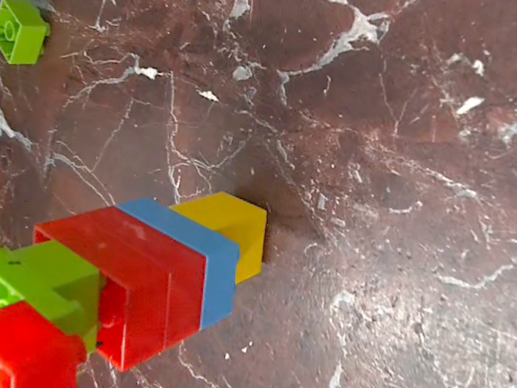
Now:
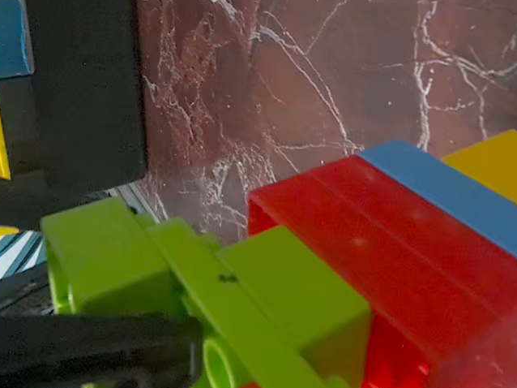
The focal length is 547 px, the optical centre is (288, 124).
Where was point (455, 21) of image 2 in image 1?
[189, 136]
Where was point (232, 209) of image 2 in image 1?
hidden
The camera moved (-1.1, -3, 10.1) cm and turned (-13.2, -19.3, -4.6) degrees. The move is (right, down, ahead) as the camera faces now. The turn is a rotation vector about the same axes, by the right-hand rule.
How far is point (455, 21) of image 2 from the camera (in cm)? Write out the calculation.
Same point in image 1: (189, 136)
Lens distortion: small, but non-square pixels can throw off triangulation
Depth ~ 20.6 cm
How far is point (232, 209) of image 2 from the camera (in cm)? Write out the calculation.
Same point in image 1: hidden, so can't triangulate
Depth ~ 41.3 cm
